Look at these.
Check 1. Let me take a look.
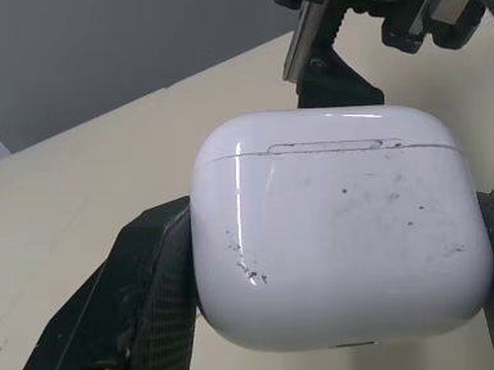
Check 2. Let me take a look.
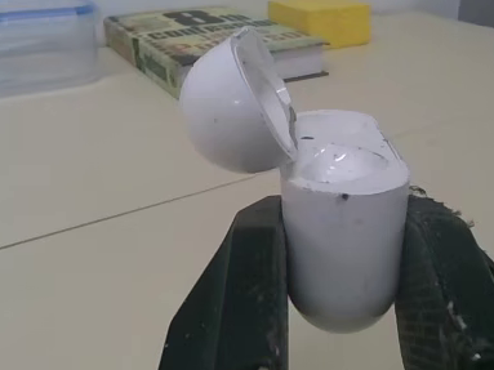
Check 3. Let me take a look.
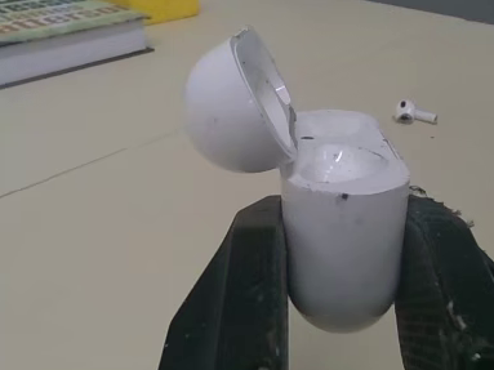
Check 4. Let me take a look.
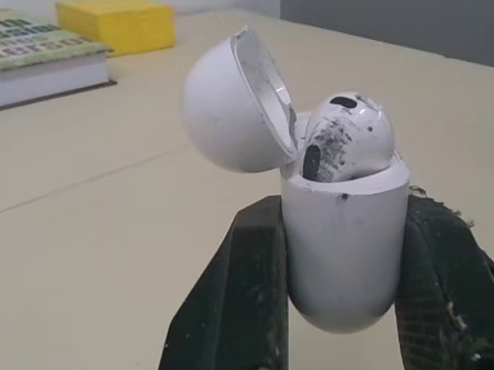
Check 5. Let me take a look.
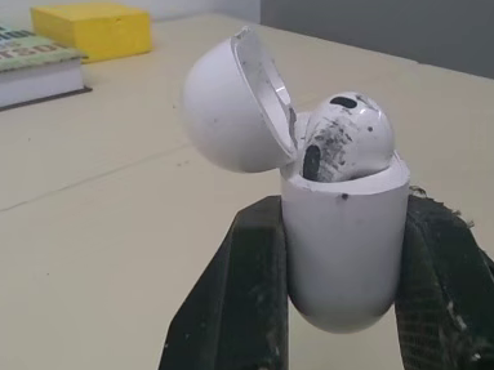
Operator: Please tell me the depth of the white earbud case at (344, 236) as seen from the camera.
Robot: Depth: 7.3cm.
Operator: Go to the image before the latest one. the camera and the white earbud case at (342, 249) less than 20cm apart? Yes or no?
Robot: yes
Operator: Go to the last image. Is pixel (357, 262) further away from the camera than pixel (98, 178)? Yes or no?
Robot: no
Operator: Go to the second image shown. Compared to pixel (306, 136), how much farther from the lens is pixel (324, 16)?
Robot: Around 46.4cm, I think.
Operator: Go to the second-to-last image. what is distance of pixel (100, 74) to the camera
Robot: The depth is 46.1cm.
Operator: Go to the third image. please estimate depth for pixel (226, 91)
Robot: It's 7.5cm away.
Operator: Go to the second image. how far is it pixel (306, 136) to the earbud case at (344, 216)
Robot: Close to 1.8cm.
